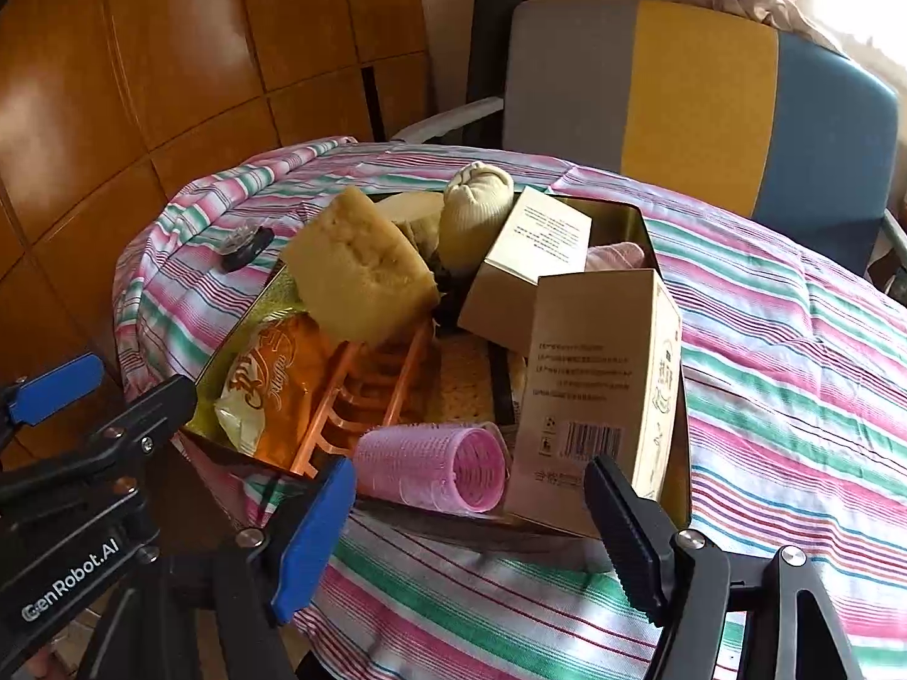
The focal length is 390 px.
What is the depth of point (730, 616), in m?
0.125
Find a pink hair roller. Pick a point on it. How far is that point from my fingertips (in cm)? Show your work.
Where the fingertips would meet: pixel (472, 462), depth ≈ 12.9 cm
Pink hair roller: pixel (447, 469), depth ≈ 12.2 cm
Forward = object depth - fingertip depth = 12.2 - 12.9 = -0.7 cm
Right of the fingertips ≈ -0.8 cm
Down from the fingertips ≈ 0.0 cm
Total distance = sqrt(forward^2 + right^2 + down^2) = sqrt((-0.7)^2 + (-0.8)^2 + 0.0^2) = 1.1 cm
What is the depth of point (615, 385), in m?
0.121
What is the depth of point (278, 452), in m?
0.191
